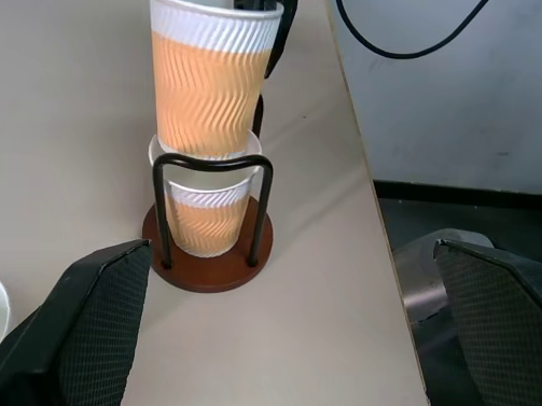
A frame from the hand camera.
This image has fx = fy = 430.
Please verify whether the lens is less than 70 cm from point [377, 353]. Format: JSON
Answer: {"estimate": true}
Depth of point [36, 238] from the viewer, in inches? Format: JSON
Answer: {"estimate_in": 13}
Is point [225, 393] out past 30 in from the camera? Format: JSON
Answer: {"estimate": false}
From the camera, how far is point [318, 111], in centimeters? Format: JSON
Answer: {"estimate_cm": 45}
